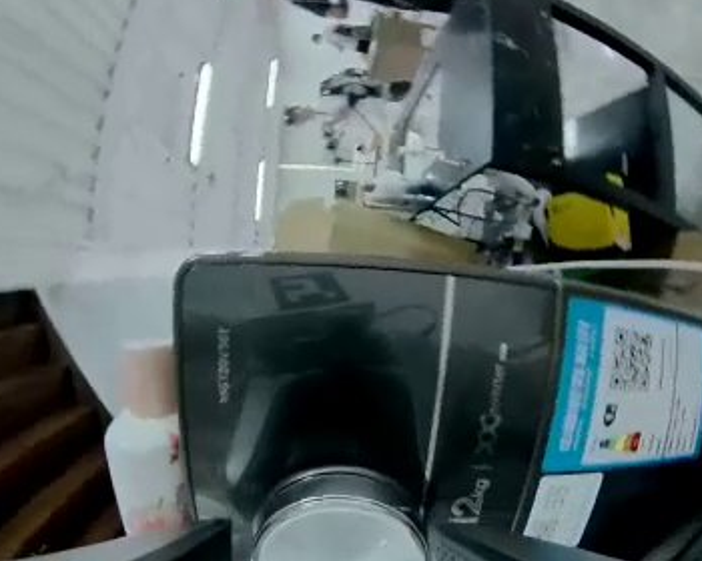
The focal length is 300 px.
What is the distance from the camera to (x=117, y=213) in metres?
2.009

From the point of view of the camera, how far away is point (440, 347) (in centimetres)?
9.5

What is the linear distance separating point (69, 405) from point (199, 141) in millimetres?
2884

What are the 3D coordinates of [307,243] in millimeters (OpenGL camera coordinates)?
(-124, 110, -901)

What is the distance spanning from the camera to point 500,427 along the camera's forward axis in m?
0.092

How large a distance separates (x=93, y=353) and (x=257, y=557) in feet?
6.266

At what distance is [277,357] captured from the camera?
0.094 meters

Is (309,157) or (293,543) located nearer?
(293,543)

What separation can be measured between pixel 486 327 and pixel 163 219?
3699 mm

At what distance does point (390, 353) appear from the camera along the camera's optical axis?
94 mm

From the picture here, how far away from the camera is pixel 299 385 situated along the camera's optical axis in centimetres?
9.3

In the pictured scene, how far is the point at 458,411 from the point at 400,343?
0.103 ft

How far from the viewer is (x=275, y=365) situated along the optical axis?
0.093 m

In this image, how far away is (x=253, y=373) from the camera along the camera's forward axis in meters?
0.093

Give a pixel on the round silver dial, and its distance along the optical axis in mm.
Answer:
(341, 557), 66 mm

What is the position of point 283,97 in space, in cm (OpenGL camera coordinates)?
(-124.6, 365.4, -579.3)

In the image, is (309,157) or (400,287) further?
(309,157)

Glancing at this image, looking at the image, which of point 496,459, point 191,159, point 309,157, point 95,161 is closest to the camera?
point 496,459
